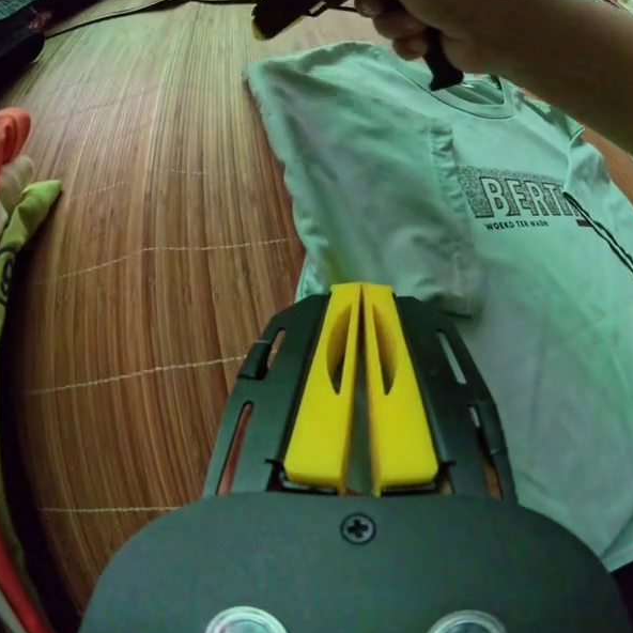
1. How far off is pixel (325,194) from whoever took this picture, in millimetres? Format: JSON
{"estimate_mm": 193}
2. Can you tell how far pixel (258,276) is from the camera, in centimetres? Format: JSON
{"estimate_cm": 17.4}
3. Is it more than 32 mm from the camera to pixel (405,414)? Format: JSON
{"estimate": true}
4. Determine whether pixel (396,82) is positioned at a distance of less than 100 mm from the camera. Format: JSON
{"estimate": false}
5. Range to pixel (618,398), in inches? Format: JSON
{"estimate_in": 7.2}
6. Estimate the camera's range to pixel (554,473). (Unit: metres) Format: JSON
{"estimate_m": 0.157}
